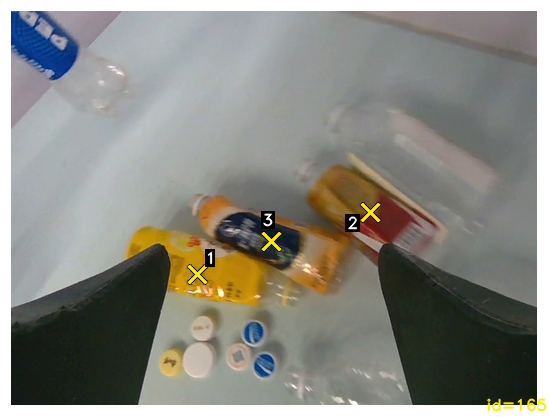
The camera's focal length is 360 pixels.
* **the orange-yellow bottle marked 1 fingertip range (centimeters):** 28.4
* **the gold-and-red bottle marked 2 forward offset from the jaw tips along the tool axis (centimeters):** 15.7
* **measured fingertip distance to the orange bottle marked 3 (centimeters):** 25.3
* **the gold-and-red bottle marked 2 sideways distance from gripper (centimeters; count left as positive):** -10.5
